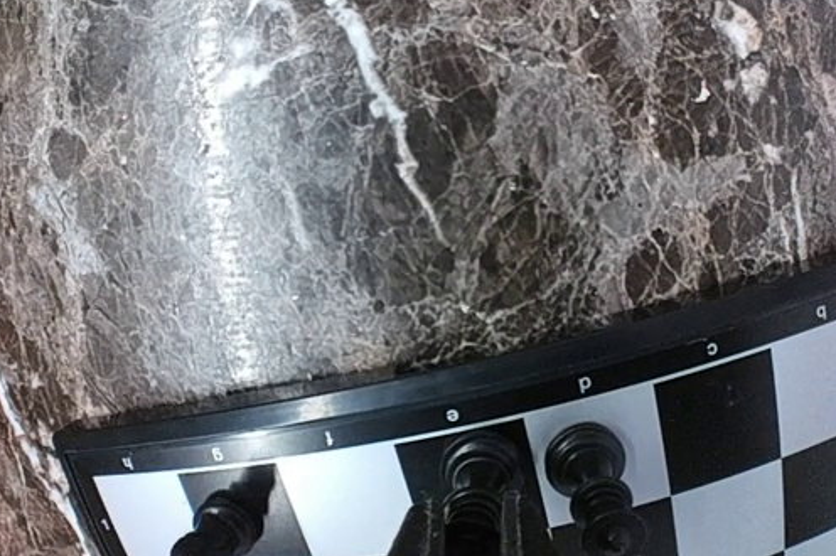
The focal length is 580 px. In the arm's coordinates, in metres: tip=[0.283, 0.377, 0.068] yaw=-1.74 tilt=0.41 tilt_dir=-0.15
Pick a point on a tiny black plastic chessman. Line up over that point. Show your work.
Tiny black plastic chessman: at (584, 455)
Going straight down, the gripper lands at: (472, 460)
Error right in the picture ≈ 0.025 m
Error up in the picture ≈ 0.002 m
Picture right, in the arm's axes = (cos(yaw), sin(yaw)) = (cos(-1.74), sin(-1.74)) = (-0.168, -0.986)
Picture up, in the arm's axes = (-sin(yaw), cos(yaw)) = (0.986, -0.168)
Move = error right · picture right + error up · picture up = 0.025 · (-0.168, -0.986) + 0.002 · (0.986, -0.168) = (-0.002, -0.025) m
New position = tip + move = (0.283, 0.377) + (-0.002, -0.025) = (0.281, 0.352) m
Distance to move = √((-0.002)² + (-0.025)²) = 0.025 m
Lined up to begin with (within 0.02 m)? 0.025 ≥ 0.02, so no
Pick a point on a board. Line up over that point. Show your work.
Board: at (757, 405)
Going straight down, the gripper lands at: (472, 460)
Error right in the picture ≈ 0.072 m
Error up in the picture ≈ 0.008 m
Picture right, in the arm's axes = (cos(yaw), sin(yaw)) = (cos(-1.74), sin(-1.74)) = (-0.168, -0.986)
Picture up, in the arm's axes = (-sin(yaw), cos(yaw)) = (0.986, -0.168)
Move = error right · picture right + error up · picture up = 0.072 · (-0.168, -0.986) + 0.008 · (0.986, -0.168) = (-0.004, -0.072) m
New position = tip + move = (0.283, 0.377) + (-0.004, -0.072) = (0.279, 0.305) m
Distance to move = √((-0.004)² + (-0.072)²) = 0.072 m
Lined up to begin with (within 0.02 m)? 0.072 ≥ 0.02, so no
